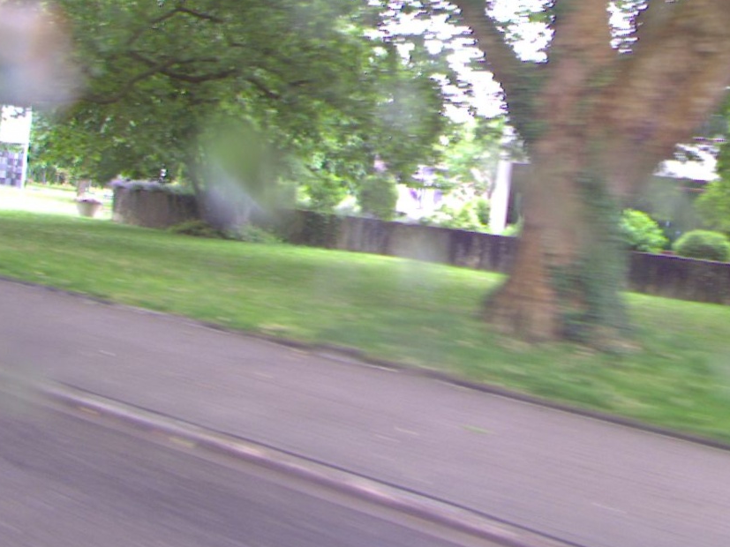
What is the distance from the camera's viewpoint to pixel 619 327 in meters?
9.55

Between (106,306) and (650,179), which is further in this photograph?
(106,306)

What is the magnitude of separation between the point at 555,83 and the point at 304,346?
404 cm

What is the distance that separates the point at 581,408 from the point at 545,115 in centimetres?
366

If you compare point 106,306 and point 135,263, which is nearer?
point 106,306

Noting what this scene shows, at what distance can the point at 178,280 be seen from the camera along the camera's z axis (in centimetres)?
1424

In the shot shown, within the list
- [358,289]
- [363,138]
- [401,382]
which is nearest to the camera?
[401,382]

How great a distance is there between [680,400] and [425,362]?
2501 millimetres

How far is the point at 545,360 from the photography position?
28.8ft

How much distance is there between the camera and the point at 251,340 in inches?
386

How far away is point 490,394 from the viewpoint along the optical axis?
8.03 meters

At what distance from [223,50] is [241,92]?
104 cm

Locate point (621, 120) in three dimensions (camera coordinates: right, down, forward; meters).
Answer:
(2.85, -1.63, 9.36)

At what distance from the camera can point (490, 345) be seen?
9.52 meters

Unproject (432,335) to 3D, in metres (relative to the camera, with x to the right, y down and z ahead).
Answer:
(0.79, 0.68, 9.90)

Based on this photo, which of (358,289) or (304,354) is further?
(358,289)

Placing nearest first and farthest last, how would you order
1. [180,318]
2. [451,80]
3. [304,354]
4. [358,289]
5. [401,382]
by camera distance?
1. [401,382]
2. [304,354]
3. [180,318]
4. [358,289]
5. [451,80]

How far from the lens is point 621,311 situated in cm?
972

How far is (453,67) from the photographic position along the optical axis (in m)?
18.8

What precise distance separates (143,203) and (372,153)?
19249 mm

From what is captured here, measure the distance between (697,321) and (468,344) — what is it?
375 inches

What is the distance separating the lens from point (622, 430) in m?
7.14

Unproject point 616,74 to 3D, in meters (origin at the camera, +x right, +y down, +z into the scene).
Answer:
(2.84, -2.15, 9.50)
